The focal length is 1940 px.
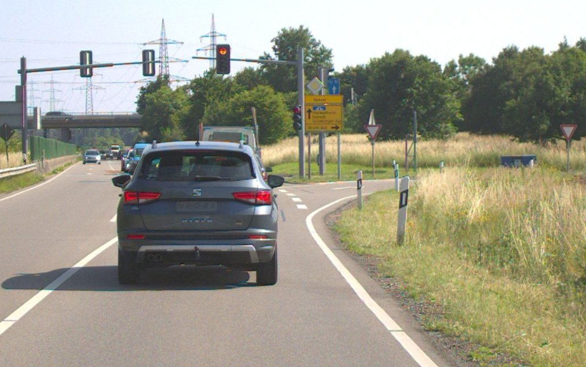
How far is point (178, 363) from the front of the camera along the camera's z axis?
13.8 meters

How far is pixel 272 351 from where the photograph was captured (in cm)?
1463

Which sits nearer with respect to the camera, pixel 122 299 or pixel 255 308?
pixel 255 308

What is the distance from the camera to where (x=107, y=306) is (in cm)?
1869

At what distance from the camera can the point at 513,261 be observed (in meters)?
25.7

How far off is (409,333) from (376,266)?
933 cm

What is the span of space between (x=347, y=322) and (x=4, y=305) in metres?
3.55

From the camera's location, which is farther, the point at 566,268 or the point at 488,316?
the point at 566,268

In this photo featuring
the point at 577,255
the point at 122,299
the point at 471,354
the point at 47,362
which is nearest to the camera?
the point at 47,362

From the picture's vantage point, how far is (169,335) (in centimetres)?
1579

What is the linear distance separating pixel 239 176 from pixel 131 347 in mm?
6063

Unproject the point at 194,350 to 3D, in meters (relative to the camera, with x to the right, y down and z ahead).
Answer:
(-0.75, 1.25, 14.65)

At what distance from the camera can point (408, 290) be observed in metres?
21.0

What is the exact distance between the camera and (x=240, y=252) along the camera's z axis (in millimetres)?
20475

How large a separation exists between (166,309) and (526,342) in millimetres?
4299

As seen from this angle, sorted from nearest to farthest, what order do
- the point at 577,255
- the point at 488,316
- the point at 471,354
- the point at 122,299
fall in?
the point at 471,354
the point at 488,316
the point at 122,299
the point at 577,255

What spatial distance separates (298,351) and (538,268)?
1015 centimetres

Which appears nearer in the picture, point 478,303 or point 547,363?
point 547,363

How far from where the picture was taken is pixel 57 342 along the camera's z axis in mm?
15387

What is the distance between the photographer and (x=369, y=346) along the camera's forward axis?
49.7ft

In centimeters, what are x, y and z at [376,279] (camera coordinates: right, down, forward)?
(98, 111, 2260)

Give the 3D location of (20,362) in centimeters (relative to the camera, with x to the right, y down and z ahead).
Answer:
(-193, 126, 1368)

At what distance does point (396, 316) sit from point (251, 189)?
3.44 meters
